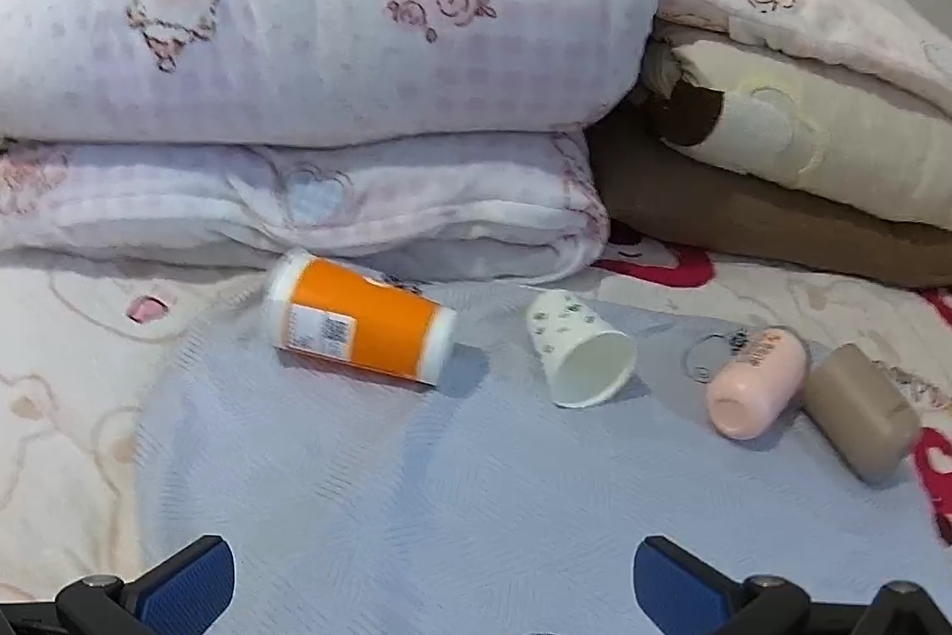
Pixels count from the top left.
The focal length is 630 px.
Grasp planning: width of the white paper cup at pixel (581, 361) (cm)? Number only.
7

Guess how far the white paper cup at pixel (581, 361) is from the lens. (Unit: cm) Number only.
47

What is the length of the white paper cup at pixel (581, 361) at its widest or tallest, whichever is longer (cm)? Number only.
10

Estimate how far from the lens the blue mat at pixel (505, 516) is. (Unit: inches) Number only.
16

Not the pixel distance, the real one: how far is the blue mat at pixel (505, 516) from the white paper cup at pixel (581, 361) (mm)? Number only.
133

